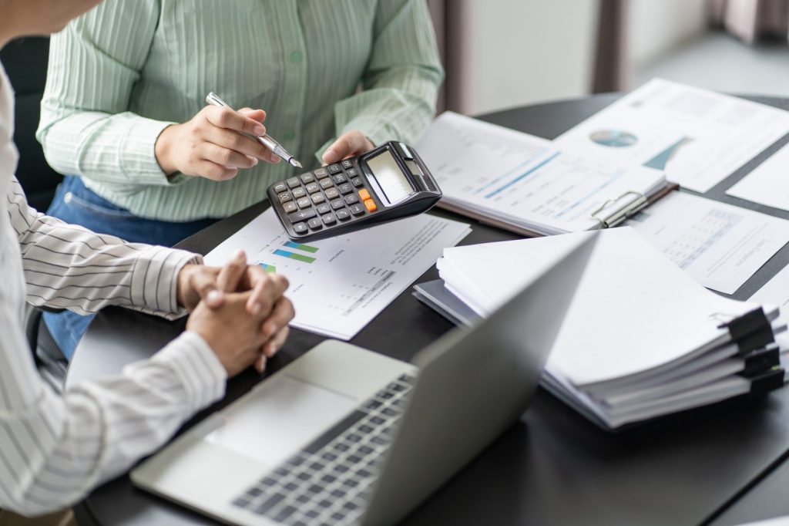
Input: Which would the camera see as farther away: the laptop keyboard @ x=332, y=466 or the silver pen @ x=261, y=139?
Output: My answer is the silver pen.
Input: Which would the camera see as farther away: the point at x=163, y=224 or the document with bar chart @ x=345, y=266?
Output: My answer is the point at x=163, y=224.
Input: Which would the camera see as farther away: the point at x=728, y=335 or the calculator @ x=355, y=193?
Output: My answer is the calculator @ x=355, y=193.
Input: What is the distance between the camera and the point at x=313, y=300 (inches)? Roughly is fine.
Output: Estimated at 56 in.
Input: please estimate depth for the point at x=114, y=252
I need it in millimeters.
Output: About 1457 mm.
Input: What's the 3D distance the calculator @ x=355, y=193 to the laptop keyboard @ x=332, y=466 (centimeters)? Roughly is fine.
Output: The distance is about 42 cm.
